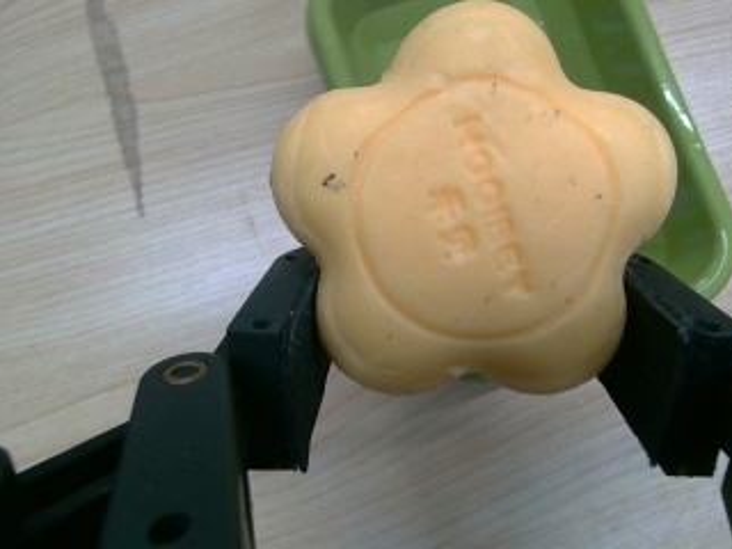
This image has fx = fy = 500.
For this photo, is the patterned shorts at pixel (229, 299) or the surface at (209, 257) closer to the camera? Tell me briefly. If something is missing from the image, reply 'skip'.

skip

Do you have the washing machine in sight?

no

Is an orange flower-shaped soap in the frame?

yes

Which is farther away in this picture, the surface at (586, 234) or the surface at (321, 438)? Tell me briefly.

The surface at (321, 438) is more distant.

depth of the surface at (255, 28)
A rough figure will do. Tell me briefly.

The surface at (255, 28) sits about 181 millimetres away.

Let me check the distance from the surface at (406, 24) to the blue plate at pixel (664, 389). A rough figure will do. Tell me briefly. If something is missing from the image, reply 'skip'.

skip

